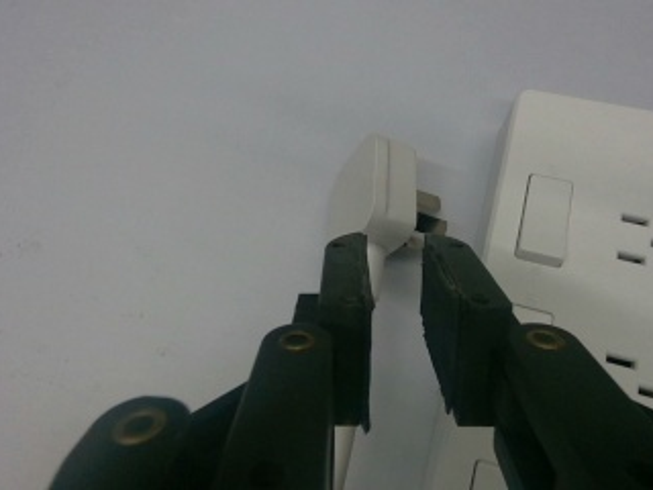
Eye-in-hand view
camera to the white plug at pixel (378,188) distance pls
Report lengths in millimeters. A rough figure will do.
131 millimeters
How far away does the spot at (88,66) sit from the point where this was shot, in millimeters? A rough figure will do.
215 millimeters
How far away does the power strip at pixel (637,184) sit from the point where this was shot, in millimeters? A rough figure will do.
134 millimeters
